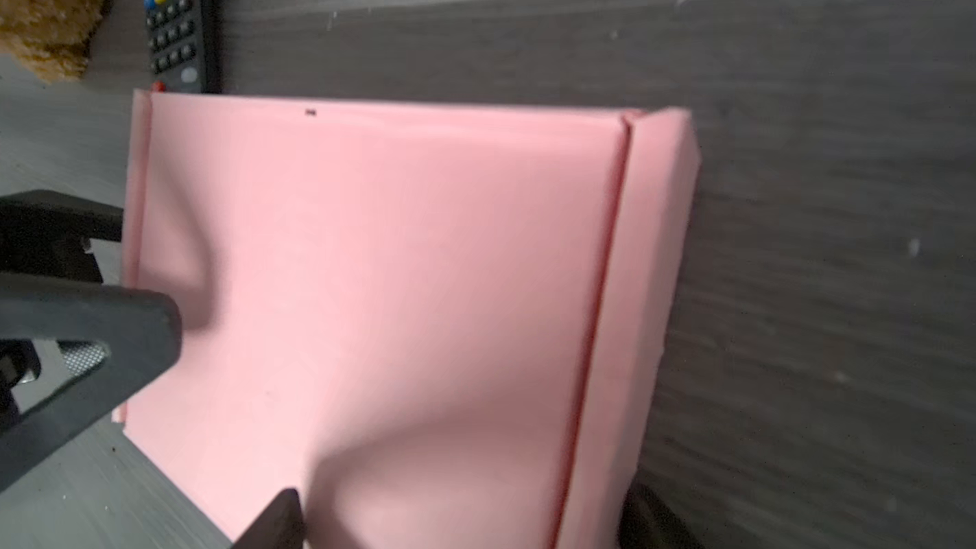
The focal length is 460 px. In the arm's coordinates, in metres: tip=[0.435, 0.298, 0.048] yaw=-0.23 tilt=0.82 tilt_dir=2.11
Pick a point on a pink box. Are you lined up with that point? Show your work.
Pink box: at (413, 266)
Spot straight below the gripper: (458, 510)
Gap right in the image: about 0.000 m
Gap up in the image: about 0.046 m
Image right, in the arm's axes = (cos(yaw), sin(yaw)) = (cos(-0.23), sin(-0.23)) = (0.974, -0.228)
Image up, in the arm's axes = (-sin(yaw), cos(yaw)) = (0.228, 0.974)
Move = gap right * image right + gap up * image up = 0.000 * (0.974, -0.228) + 0.046 * (0.228, 0.974) = (0.010, 0.045) m
New position = tip + move = (0.435, 0.298) + (0.010, 0.045) = (0.445, 0.343) m
Length of the move = sqrt(0.010^2 + 0.045^2) = 0.046 m
Lined up (within 0.02 m)? 0.046 >= 0.02, so no
